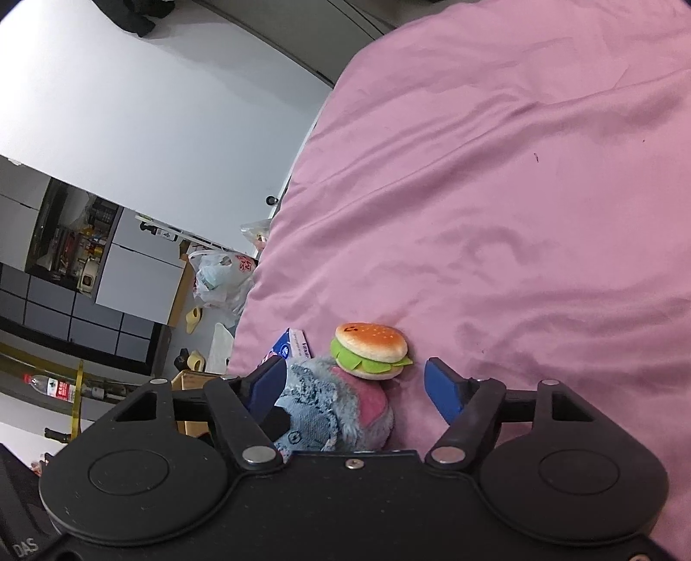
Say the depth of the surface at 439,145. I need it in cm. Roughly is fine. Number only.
24
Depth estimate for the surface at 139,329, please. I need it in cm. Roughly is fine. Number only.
244
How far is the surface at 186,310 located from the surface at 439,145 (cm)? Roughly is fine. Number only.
226
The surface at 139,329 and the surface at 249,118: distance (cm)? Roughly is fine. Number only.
228
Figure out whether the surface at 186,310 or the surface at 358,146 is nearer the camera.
surface at 358,146
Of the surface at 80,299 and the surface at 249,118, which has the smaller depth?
surface at 249,118
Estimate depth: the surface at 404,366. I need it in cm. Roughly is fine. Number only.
19
